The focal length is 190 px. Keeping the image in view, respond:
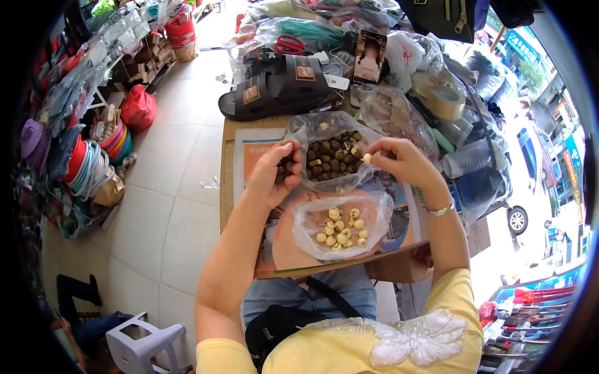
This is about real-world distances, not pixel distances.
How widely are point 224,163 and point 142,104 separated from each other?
148.2cm

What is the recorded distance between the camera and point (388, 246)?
1.057 ft

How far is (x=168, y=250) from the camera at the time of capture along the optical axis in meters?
0.91

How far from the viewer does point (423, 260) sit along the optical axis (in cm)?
48.3

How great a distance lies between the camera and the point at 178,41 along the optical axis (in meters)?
1.33

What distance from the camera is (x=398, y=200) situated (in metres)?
0.35

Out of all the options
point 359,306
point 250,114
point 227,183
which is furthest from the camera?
point 359,306

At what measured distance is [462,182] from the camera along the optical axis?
382 millimetres

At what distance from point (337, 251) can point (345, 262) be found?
0.04 meters

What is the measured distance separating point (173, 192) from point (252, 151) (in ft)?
3.42

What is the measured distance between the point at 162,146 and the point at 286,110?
1.37 metres

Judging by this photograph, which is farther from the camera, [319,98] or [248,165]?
[319,98]

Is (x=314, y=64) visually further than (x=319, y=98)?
No

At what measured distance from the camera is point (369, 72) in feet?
1.36

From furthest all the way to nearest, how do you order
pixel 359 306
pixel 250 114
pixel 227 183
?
pixel 359 306
pixel 250 114
pixel 227 183

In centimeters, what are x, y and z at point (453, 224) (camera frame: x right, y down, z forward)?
(26.0, 7.5, 25.4)

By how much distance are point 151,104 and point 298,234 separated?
1.82 meters

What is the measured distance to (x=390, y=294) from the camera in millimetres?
987

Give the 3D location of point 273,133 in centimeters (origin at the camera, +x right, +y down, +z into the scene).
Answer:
(-6.5, -9.8, 38.9)

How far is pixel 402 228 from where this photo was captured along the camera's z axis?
33.6 centimetres

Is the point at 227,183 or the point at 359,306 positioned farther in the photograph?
the point at 359,306

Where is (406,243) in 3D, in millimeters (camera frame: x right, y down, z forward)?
(203, 124, 328)

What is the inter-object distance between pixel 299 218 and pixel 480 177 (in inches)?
20.72
